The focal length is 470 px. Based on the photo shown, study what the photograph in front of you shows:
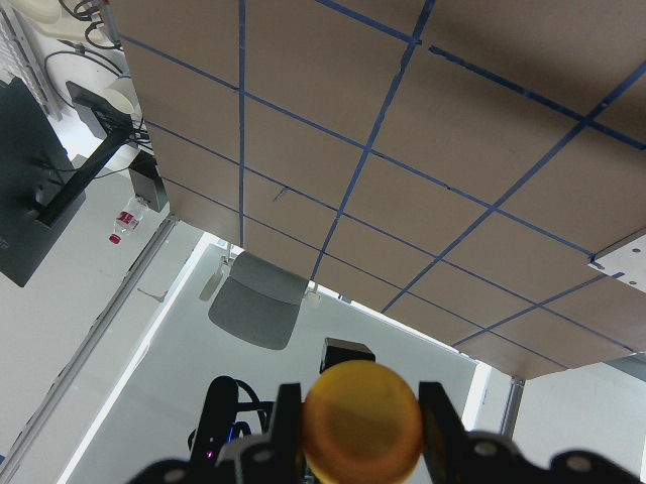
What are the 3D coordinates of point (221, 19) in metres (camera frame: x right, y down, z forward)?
(-0.152, -0.327, 0.690)

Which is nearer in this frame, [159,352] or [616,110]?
[616,110]

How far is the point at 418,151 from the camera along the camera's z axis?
76.1 cm

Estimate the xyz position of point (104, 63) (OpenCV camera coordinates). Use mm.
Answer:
(-484, -394, 1028)

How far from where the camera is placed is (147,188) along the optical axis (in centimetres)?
138.2

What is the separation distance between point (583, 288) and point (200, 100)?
2.672 feet

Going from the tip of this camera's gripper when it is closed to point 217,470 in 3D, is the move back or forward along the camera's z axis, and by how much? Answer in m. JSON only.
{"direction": "back", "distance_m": 0.046}

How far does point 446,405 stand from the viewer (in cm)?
13.8

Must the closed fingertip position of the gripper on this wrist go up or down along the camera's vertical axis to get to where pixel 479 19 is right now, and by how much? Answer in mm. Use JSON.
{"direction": "up", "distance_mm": 310}

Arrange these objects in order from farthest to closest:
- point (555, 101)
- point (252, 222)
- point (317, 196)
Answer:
point (252, 222) → point (317, 196) → point (555, 101)

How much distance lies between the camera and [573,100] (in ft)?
1.865

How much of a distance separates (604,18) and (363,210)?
1.865ft

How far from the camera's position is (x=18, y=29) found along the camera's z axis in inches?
41.03

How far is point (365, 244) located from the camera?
110.8 centimetres

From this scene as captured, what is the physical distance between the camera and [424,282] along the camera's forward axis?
1.156 meters

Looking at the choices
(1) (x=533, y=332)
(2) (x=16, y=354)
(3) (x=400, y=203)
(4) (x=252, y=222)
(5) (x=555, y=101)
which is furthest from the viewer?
(2) (x=16, y=354)

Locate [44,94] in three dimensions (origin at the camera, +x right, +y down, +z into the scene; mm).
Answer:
(-736, -389, 1229)

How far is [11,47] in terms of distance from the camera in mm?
1068

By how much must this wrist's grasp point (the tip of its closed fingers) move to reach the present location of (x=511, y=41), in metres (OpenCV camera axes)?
(0.202, -0.288, 0.378)

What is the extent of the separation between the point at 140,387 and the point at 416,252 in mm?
1852

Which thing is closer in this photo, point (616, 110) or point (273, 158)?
point (616, 110)

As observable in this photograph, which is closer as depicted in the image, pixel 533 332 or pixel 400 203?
pixel 400 203

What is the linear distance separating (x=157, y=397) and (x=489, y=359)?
167.1 centimetres

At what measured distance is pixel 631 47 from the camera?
489mm

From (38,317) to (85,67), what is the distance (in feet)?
5.778

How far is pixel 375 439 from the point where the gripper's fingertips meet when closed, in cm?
1.9

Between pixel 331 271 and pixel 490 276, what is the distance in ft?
1.535
